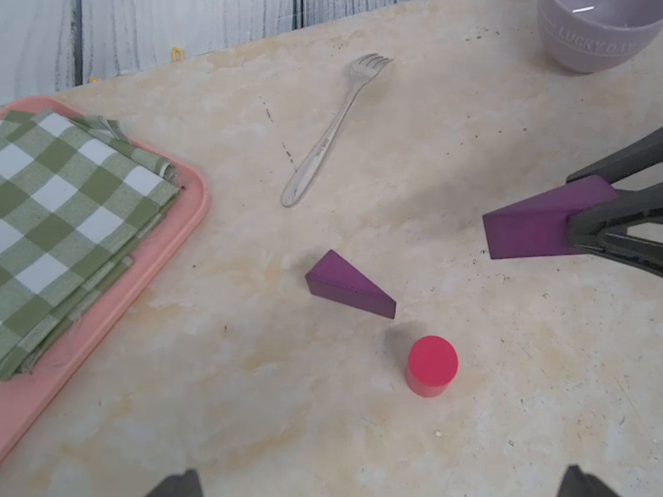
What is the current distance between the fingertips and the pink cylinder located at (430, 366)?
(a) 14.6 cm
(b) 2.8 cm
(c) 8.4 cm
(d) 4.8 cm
(a)
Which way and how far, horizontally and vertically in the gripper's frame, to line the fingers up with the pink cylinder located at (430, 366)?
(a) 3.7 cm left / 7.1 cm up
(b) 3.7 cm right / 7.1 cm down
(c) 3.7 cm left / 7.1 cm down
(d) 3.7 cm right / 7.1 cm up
(b)
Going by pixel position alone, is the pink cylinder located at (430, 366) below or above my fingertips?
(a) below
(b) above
(b)
